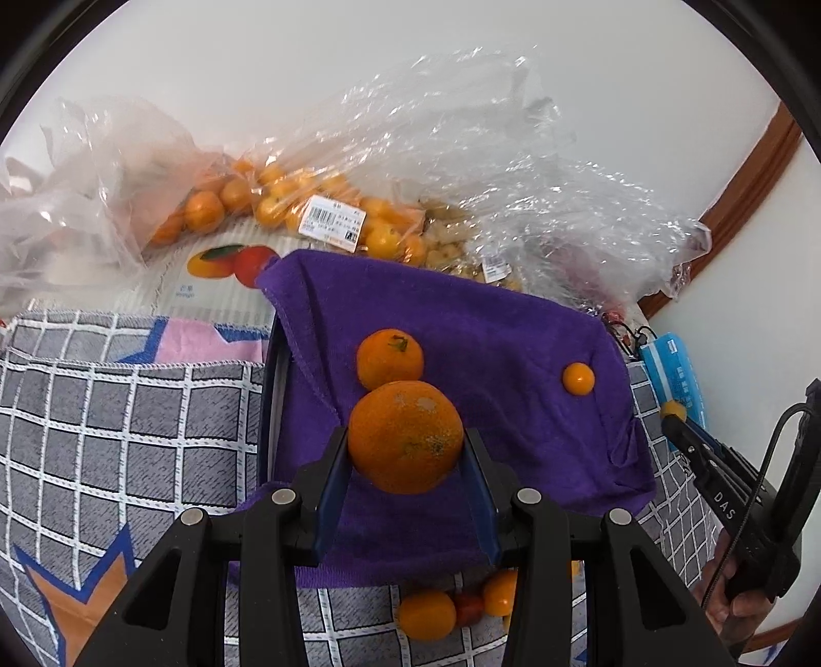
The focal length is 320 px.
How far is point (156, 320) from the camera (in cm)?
17.5
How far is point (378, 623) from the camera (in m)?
0.136
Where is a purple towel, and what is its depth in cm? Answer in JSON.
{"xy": [497, 348], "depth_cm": 26.6}
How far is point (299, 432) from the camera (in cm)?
17.4
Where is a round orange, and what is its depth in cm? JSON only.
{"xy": [389, 355], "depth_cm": 18.6}
